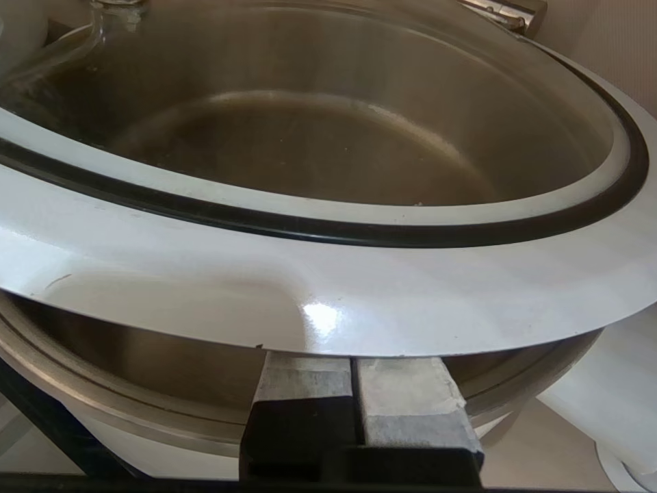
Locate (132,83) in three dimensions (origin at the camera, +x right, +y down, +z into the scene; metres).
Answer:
(-0.116, -0.096, 0.253)

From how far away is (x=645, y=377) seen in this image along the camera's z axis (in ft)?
0.569

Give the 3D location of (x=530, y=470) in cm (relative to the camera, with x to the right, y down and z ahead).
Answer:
(11.1, 12.4, 24.7)

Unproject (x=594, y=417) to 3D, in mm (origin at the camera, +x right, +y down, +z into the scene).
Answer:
(104, 67, 177)

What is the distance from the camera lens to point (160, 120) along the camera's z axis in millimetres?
268

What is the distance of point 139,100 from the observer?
0.847 feet

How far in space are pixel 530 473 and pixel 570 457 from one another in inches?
1.08

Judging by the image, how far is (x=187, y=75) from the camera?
27.3cm

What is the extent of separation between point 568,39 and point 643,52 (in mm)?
48

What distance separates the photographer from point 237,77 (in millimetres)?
288

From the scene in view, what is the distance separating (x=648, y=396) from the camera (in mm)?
172

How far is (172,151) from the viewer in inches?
10.43

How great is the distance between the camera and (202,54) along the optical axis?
273mm

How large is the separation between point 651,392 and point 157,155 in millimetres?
266

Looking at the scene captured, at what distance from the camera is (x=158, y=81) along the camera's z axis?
263 mm
